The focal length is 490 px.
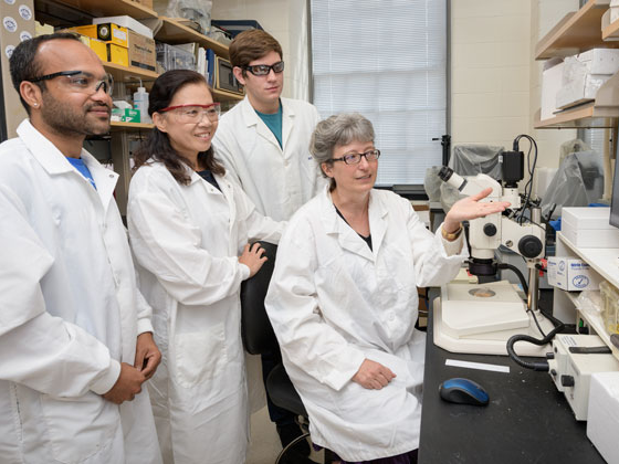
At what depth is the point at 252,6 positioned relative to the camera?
4.21 metres

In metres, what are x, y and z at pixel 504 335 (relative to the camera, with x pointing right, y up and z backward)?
(0.54, -0.29, -1.31)

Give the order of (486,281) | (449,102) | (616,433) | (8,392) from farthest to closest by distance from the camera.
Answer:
(449,102)
(486,281)
(8,392)
(616,433)

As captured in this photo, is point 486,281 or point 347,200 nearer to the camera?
point 347,200

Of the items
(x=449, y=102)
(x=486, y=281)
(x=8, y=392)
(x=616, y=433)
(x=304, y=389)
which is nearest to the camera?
(x=616, y=433)

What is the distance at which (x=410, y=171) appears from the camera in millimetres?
4445

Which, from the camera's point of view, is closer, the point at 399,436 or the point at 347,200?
the point at 399,436

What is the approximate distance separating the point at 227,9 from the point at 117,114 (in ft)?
7.41

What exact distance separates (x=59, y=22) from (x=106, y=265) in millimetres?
2023

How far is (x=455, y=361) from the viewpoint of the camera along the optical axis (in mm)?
1249

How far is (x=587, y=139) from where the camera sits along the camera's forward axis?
3257mm

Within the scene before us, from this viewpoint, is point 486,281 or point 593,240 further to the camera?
point 486,281

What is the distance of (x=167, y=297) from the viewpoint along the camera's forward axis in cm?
152

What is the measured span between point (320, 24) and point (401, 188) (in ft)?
5.59

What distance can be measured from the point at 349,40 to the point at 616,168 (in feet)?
12.0

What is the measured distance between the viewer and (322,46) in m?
4.54

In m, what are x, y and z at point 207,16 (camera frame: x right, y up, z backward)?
(-0.70, 1.50, -3.46)

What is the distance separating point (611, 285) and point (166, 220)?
118cm

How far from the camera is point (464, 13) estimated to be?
4.03m

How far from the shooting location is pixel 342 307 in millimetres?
1476

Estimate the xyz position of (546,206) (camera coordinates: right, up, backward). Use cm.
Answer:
(120, 13, -237)

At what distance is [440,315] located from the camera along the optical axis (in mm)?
1485

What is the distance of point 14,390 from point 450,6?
4215mm
